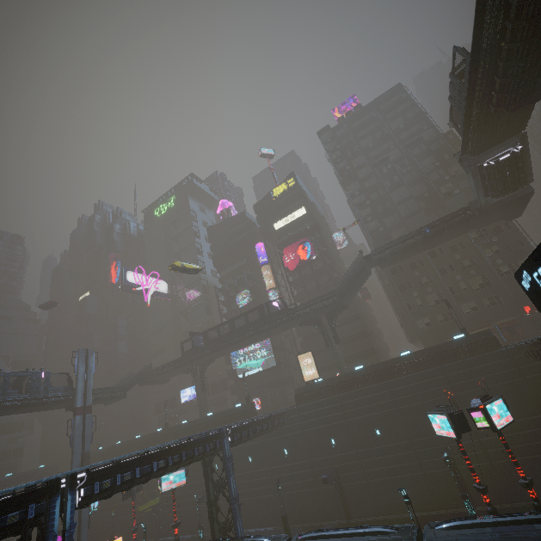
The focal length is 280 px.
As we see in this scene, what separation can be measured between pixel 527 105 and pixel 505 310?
2543cm

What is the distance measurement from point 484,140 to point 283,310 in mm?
30058

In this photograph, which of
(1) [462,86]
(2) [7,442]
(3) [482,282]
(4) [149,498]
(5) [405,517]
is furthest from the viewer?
(2) [7,442]

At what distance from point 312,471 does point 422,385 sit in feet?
54.5

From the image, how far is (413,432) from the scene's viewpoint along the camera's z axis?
2926 centimetres

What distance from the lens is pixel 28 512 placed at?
43.4 feet

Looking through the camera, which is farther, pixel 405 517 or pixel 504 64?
pixel 405 517

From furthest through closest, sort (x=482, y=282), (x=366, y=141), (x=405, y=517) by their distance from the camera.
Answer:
1. (x=366, y=141)
2. (x=482, y=282)
3. (x=405, y=517)

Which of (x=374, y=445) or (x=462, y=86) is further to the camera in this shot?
(x=374, y=445)

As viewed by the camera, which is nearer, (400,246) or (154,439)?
(400,246)

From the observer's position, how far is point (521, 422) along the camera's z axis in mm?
25287

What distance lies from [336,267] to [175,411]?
50.7 meters

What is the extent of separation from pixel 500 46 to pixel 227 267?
55.2m

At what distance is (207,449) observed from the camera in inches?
925

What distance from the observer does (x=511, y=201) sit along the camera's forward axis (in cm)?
3142

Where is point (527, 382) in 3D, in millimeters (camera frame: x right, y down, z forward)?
(24186, 10538, 25984)

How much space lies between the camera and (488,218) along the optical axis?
113 ft

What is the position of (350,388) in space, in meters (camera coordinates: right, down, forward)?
(9.79, 14.48, 33.76)

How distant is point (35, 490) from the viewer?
13668 mm

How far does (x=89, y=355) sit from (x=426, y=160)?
6204cm

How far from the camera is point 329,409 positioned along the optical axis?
111 feet

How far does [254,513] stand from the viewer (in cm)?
3508

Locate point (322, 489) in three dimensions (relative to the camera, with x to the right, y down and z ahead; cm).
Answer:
(596, 2547, 3184)
